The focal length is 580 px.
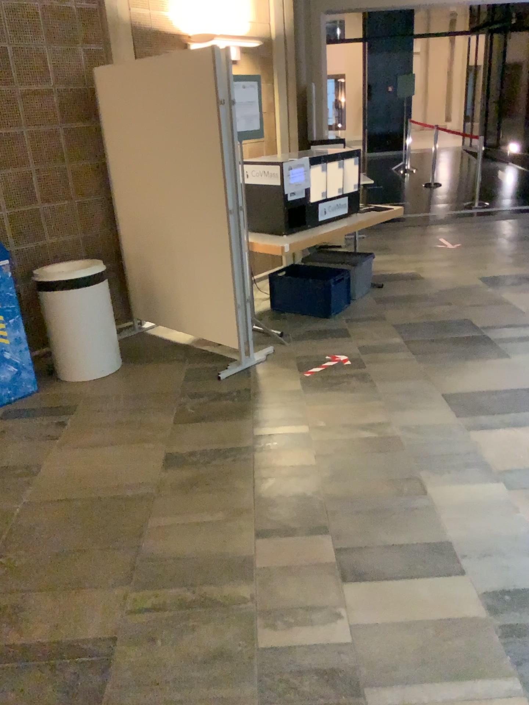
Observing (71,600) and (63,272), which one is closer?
(71,600)

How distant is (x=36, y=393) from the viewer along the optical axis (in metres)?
3.70

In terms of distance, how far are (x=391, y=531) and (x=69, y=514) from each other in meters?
1.37

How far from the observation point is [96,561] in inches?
89.0

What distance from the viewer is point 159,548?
2312 mm

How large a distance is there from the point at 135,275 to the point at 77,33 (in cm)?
170

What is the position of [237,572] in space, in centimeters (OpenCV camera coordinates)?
(-10, 84, 215)

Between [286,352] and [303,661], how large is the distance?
8.25 ft

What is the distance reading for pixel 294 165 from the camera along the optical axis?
14.4 ft

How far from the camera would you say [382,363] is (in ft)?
12.6

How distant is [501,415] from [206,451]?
157 centimetres

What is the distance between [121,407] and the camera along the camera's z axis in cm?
349

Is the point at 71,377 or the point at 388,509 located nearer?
the point at 388,509

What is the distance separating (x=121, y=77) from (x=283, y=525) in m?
3.08

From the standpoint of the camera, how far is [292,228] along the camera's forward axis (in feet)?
14.5

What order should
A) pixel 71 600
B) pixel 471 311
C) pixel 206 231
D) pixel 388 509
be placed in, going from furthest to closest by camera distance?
pixel 471 311 > pixel 206 231 > pixel 388 509 > pixel 71 600

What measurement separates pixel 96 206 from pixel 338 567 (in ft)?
10.9

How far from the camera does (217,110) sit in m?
3.39

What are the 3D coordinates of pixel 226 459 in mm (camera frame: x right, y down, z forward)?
(-185, 570, 2889)

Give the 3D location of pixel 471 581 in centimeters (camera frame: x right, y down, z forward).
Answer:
(72, 82, 203)

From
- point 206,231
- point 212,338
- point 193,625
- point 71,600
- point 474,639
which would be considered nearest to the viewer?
point 474,639

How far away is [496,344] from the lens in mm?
3994
